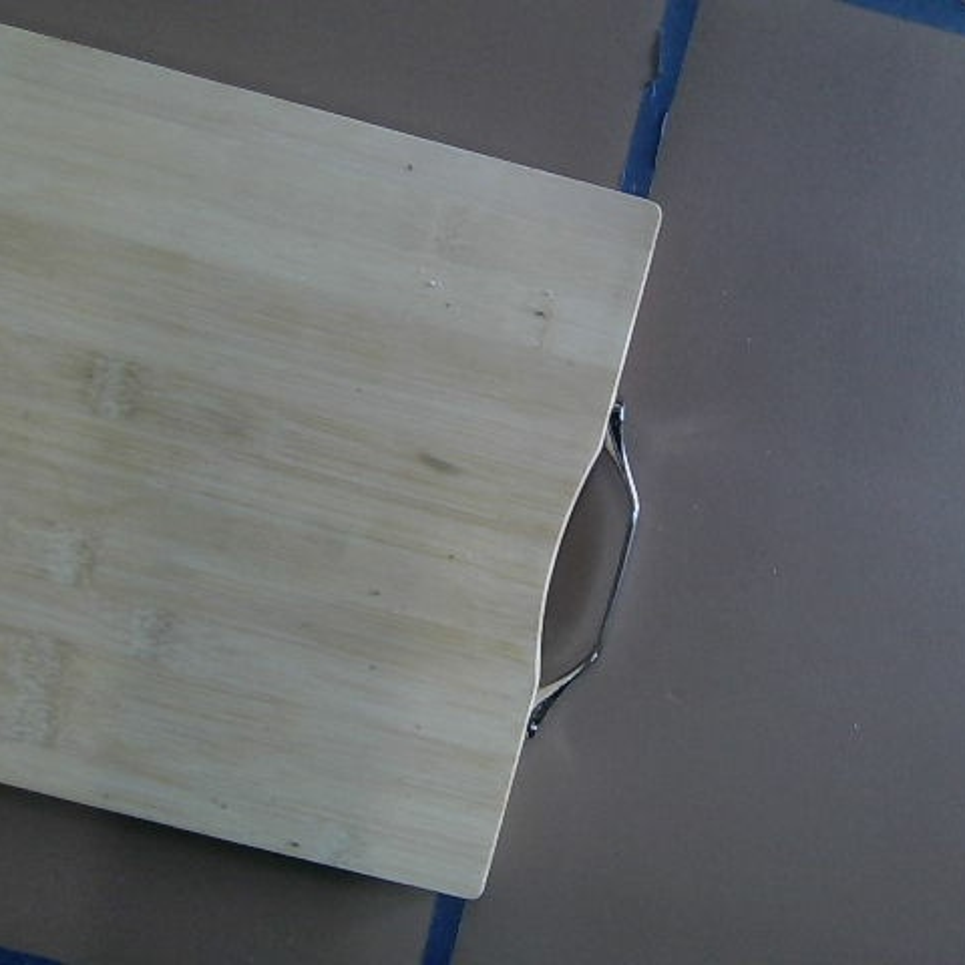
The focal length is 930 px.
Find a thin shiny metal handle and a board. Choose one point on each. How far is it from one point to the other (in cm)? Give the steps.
Thin shiny metal handle: at (612, 443), depth: about 31.4 cm
Board: at (278, 360), depth: about 29.9 cm
Offset in the image plane: about 11.1 cm
Depth offset = 31.4 - 29.9 = 1.5 cm
Total distance = sqrt(offset in the image plane^2 + depth offset^2) = sqrt(11.1^2 + 1.5^2) = 11.2 cm
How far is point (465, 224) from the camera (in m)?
0.298
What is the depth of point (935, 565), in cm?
32.2
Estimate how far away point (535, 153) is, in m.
0.306
